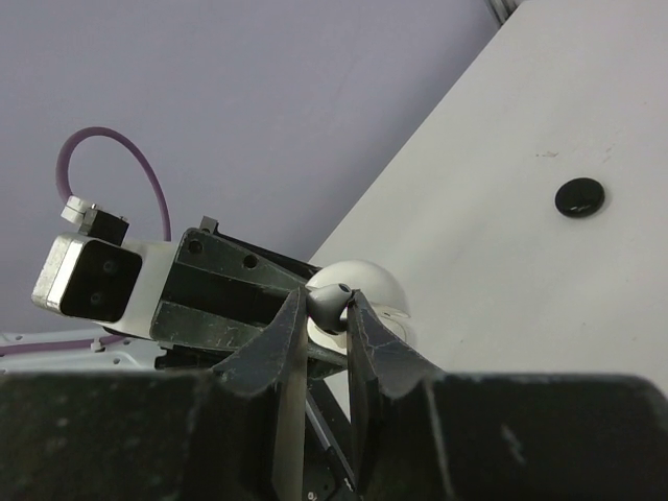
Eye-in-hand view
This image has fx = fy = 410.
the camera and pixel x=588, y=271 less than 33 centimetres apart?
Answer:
nope
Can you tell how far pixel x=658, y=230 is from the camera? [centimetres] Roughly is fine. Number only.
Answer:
39
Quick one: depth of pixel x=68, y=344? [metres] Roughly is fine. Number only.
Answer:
0.35
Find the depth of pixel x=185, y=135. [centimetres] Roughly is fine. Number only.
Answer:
63
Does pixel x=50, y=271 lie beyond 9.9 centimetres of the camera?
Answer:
yep
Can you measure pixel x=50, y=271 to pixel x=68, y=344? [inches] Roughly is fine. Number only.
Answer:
7
